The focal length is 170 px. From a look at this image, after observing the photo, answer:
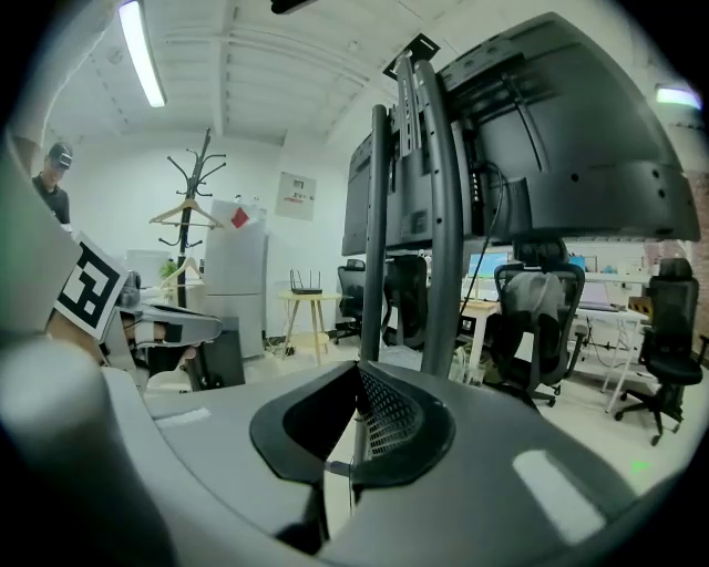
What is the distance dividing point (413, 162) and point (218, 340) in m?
1.426

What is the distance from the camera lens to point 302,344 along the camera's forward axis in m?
1.389

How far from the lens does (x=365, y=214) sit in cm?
69.0

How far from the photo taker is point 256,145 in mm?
1693

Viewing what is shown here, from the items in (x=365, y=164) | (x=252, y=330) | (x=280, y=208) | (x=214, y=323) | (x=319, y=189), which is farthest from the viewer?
(x=319, y=189)

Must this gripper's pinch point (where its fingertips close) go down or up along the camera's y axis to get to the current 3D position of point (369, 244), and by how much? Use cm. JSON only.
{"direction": "up", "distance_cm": 14.5}

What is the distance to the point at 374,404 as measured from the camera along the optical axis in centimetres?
8.5

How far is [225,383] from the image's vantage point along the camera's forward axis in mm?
928

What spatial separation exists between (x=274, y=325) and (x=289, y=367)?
60.8 cm

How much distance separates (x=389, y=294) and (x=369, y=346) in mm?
948

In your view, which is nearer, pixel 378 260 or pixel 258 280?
pixel 378 260

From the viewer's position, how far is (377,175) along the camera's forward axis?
0.405 metres

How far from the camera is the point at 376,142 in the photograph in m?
0.407

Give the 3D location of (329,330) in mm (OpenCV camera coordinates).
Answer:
(-367, 704, 2266)

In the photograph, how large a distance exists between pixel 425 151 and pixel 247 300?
65.23 inches

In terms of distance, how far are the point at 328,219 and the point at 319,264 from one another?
609mm

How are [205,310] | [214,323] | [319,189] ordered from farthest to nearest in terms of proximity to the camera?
1. [319,189]
2. [205,310]
3. [214,323]

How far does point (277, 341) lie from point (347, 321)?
107.7cm

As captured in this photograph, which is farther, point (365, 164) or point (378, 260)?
point (365, 164)

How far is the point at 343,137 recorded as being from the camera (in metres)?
1.863

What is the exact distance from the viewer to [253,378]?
115.3cm

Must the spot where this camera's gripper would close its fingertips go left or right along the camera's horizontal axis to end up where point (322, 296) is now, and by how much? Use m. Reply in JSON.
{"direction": "left", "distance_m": 0.269}

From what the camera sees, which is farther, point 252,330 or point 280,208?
point 280,208

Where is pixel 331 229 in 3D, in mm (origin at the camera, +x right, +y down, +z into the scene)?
(-324, -685, 2186)

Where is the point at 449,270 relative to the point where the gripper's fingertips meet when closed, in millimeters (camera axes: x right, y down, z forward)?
(145, -67, 122)

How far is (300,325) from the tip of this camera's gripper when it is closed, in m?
2.067

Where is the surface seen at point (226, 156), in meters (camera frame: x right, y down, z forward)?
(-1.649, -1.581, 1.516)
